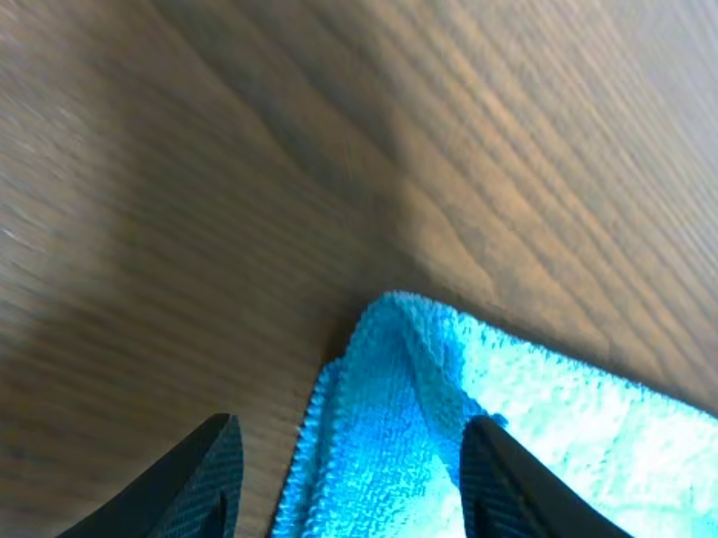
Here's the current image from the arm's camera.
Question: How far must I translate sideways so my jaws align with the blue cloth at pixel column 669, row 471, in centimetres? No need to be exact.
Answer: right: 14

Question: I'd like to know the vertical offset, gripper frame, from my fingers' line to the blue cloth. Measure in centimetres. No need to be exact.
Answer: down: 10

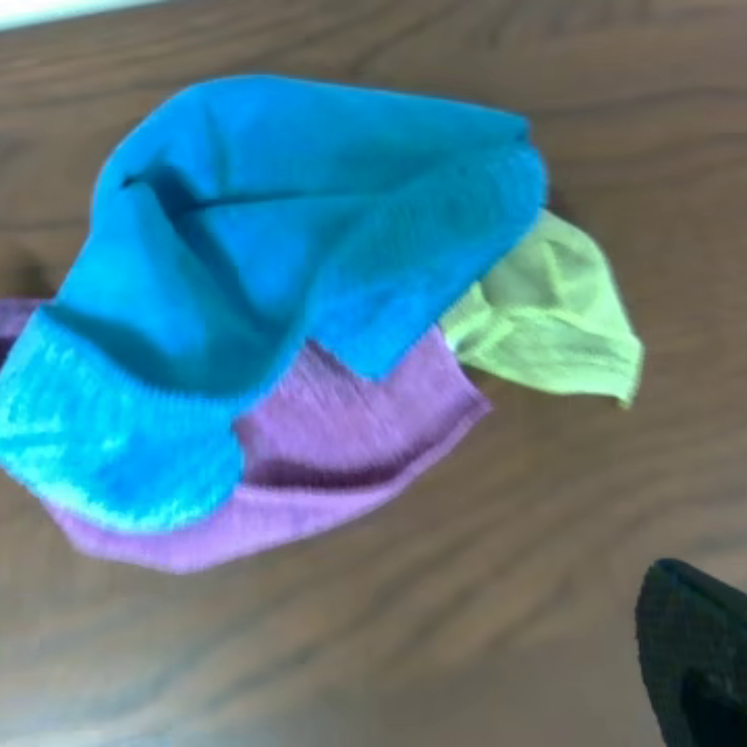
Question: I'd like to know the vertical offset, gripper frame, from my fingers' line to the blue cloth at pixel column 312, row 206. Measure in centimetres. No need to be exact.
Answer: up: 2

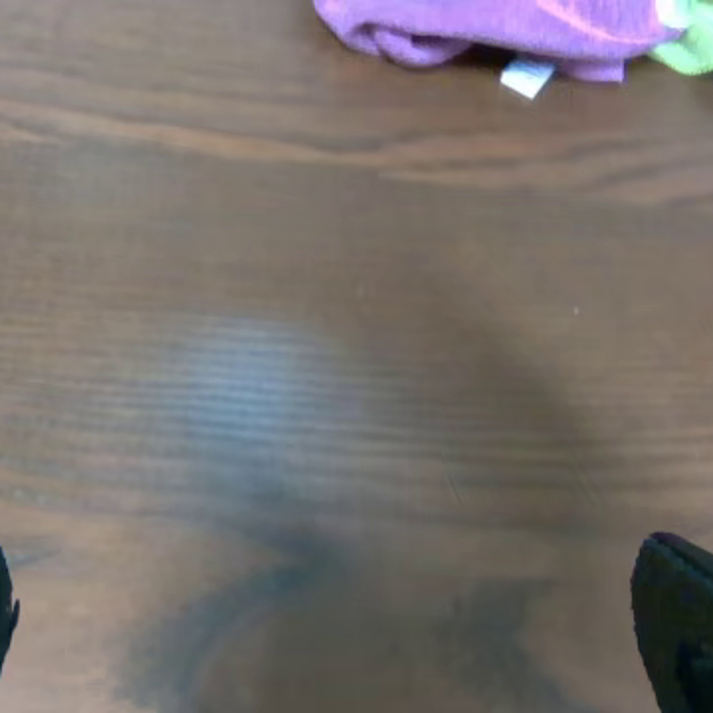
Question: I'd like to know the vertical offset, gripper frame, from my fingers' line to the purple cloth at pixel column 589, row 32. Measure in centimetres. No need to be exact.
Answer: up: 8

